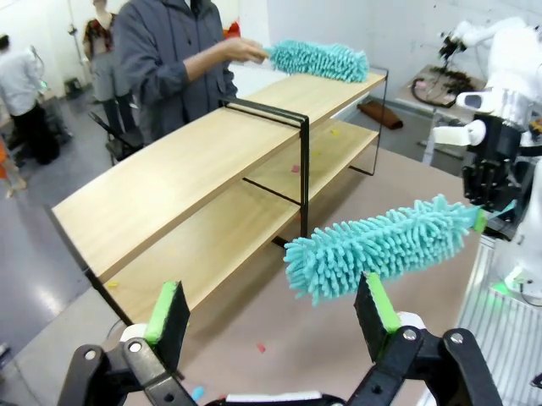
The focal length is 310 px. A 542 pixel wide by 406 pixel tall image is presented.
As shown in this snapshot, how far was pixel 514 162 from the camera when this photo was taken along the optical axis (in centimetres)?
36.1

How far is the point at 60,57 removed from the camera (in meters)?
3.10

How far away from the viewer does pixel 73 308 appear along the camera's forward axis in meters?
0.65

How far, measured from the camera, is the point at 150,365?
83mm

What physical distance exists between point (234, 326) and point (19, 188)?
3.29 m

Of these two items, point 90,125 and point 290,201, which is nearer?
point 290,201

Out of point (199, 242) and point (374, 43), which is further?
point (374, 43)

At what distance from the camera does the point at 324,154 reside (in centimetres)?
78.5

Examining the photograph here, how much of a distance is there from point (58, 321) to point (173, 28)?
86.1cm

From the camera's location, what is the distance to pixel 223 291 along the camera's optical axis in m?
0.67

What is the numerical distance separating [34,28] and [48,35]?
0.26 metres

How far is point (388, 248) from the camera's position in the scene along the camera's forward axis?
387 mm

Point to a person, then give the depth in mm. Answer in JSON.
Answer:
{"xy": [162, 50], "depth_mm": 746}

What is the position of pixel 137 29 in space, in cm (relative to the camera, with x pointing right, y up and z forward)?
(-36.1, 48.4, 68.1)

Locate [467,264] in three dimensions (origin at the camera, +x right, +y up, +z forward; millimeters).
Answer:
(508, -147, 674)

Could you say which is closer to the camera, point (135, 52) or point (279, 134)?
point (279, 134)

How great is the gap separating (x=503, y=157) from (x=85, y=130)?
4221 mm

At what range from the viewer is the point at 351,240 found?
39.5 centimetres
